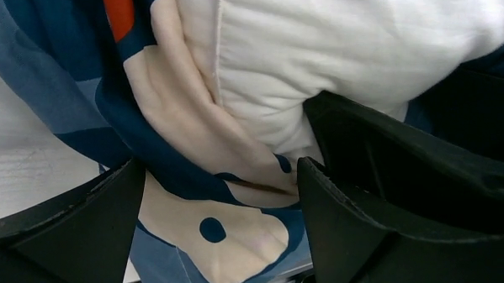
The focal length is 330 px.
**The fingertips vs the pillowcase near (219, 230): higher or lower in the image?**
Higher

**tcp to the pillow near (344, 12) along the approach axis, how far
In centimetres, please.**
About 1.3 cm

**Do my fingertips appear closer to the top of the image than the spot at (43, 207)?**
Yes

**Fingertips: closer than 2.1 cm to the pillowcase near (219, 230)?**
No

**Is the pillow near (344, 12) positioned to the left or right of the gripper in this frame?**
Right

